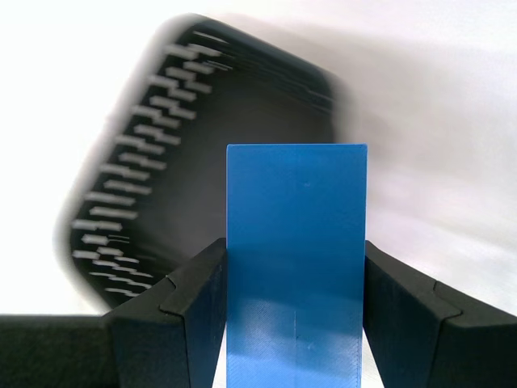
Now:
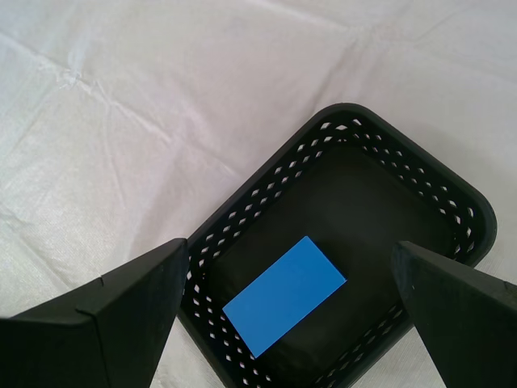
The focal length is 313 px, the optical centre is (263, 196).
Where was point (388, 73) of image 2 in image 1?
out of view
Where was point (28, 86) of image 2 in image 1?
out of view
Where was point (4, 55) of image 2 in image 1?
out of view
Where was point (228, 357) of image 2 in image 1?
hidden
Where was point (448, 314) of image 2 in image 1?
on the gripper
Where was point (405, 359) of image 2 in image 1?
hidden
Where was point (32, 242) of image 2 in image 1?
out of view
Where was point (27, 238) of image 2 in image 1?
out of view
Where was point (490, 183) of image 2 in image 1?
[371, 67]
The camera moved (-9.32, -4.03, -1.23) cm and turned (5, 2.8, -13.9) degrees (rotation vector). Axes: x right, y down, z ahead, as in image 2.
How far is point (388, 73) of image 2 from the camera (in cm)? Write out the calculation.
Match in image 1: out of view, so can't triangulate
Depth ≈ 27.8 cm
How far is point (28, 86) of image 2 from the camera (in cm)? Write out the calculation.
Match in image 1: out of view, so can't triangulate
Depth ≈ 41.1 cm
